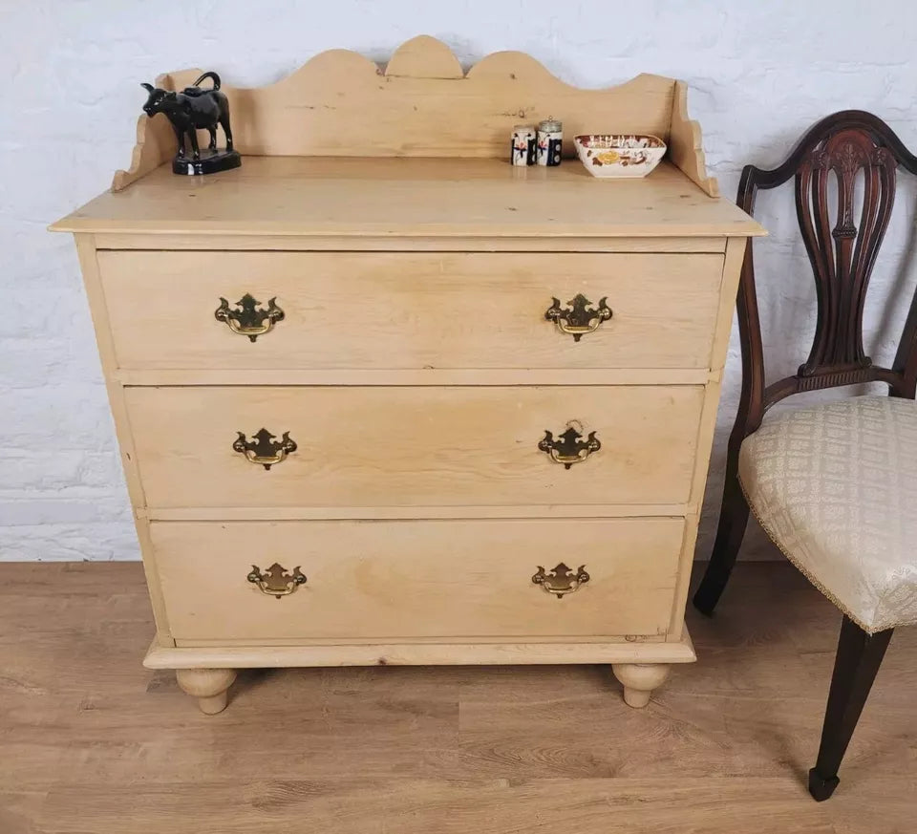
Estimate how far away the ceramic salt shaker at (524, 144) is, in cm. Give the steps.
Endpoints: (523, 126), (522, 166)
Actual size ≈ 8.0 cm
Size in the image = √((523 - 522)² + (166 - 126)²) = 40 px
Focal length ≈ 820 px
Distance = focal length · actual size / size in the image = 820 · 8.0 / 40 = 164.0 cm
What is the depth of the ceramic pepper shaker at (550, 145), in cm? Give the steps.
Endpoints: (550, 119), (547, 166)
Actual size ≈ 9.5 cm
Size in the image = √((550 - 547)² + (166 - 119)²) = 47 px
Distance = focal length · actual size / size in the image = 820 · 9.5 / 47 = 165.7 cm
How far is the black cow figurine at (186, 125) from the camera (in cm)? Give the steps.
Endpoints: (203, 73), (224, 170)
Actual size ≈ 18.5 cm
Size in the image = √((224 - 203)² + (170 - 73)²) = 99 px
Distance = focal length · actual size / size in the image = 820 · 18.5 / 99 = 153.2 cm
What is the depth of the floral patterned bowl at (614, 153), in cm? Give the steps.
Endpoints: (575, 151), (666, 151)
Actual size ≈ 17.1 cm
Size in the image = 666 - 575 = 91 px
Distance = focal length · actual size / size in the image = 820 · 17.1 / 91 = 154.1 cm
